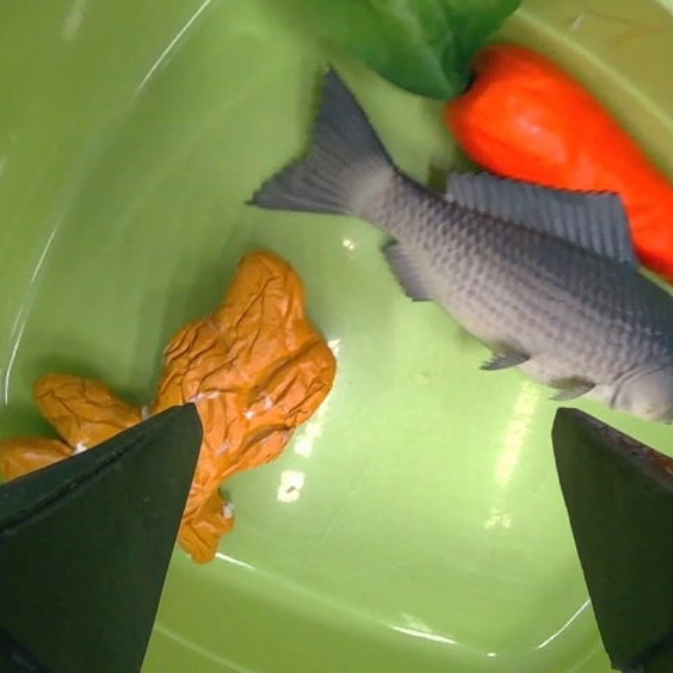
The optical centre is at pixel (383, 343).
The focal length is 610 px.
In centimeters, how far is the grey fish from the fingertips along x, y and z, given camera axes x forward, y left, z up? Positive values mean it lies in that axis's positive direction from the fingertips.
(7.3, -4.9, 5.2)
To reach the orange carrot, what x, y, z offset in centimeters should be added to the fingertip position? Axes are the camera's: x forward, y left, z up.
(5.3, -5.3, 9.1)
